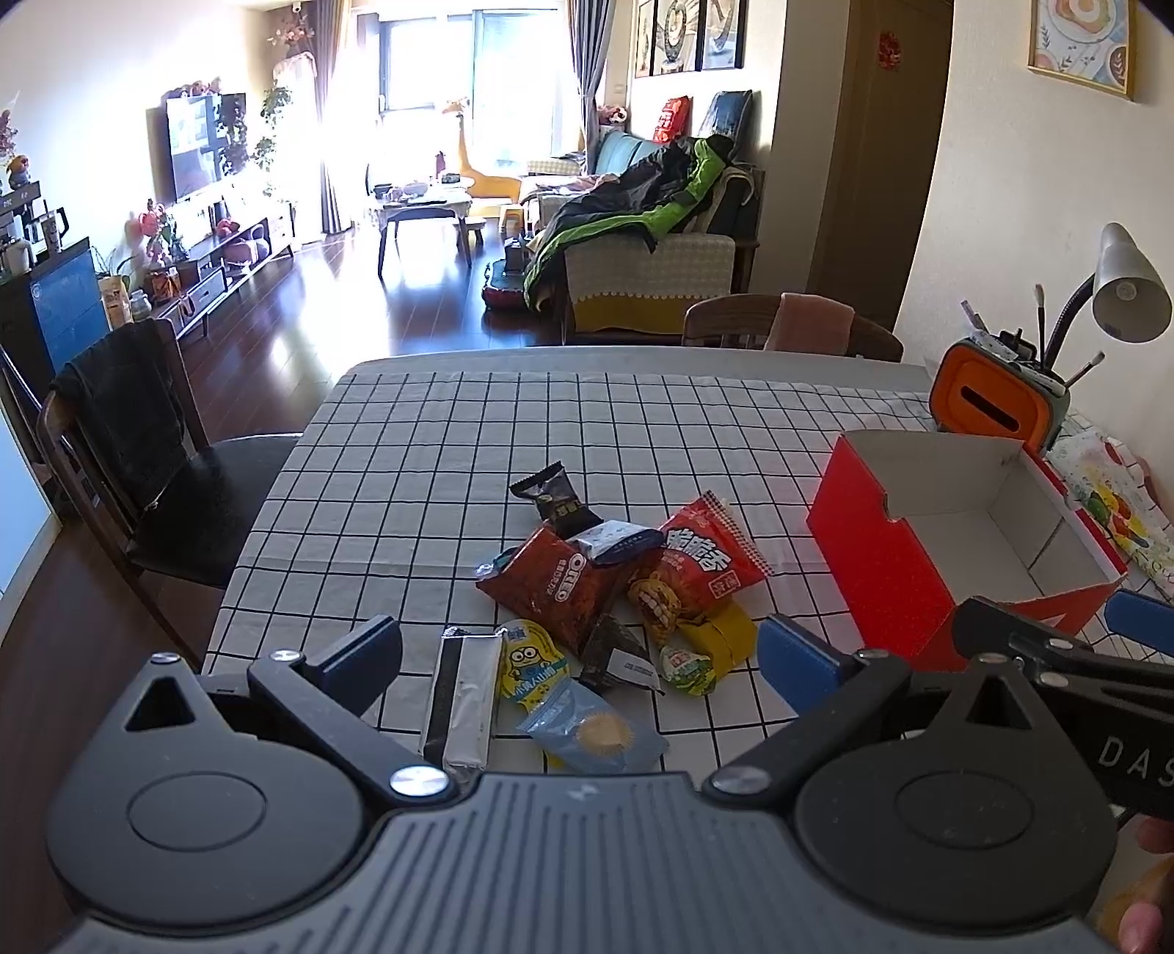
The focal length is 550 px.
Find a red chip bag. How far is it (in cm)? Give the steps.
Position in the image: (704, 561)
Edge pixels: (635, 605), (743, 529)
Apparent size = sqrt((743 - 635)^2 + (605 - 529)^2) = 132 px
Physical size: about 10.8 cm
Depth = focal length * physical size / apparent size = 550 * 10.8 / 132 = 45.0 cm
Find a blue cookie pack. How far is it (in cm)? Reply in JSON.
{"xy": [594, 734], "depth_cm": 32.0}
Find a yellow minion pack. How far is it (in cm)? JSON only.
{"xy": [531, 672], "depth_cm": 37.4}
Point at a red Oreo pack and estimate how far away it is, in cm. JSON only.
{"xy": [551, 583], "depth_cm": 40.5}
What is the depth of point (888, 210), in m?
2.060
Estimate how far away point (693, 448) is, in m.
0.616
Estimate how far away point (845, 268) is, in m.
2.250
